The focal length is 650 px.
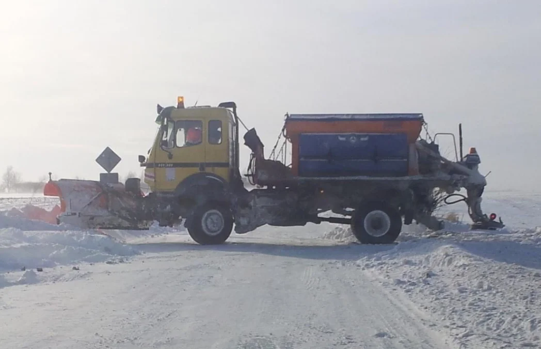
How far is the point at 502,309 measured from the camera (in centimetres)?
809

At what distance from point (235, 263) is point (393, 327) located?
626cm

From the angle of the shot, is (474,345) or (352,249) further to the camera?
(352,249)

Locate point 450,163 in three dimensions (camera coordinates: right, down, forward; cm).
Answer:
(499, -29, 1808)

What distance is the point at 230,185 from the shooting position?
18078 millimetres

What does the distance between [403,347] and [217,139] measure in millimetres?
11768

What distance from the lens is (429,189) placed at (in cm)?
1803

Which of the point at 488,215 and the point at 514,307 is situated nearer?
the point at 514,307

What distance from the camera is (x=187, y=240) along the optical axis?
67.1 ft

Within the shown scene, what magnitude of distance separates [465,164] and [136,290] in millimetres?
11369

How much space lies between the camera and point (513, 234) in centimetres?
1884

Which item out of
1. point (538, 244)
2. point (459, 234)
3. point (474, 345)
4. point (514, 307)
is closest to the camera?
point (474, 345)

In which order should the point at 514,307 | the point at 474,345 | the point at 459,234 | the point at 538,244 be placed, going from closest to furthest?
the point at 474,345, the point at 514,307, the point at 538,244, the point at 459,234

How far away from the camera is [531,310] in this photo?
794 cm

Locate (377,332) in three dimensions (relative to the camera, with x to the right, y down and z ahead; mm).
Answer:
(1199, 1779, 7324)

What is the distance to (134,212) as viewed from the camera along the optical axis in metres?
18.2

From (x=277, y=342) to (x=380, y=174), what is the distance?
445 inches

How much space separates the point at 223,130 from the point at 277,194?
2.32 metres

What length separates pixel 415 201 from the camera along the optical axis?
1803 cm

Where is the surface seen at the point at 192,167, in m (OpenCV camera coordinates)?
(-2.13, -0.20, 17.75)

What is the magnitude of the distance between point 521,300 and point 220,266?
6152 mm

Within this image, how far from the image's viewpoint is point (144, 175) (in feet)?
59.6
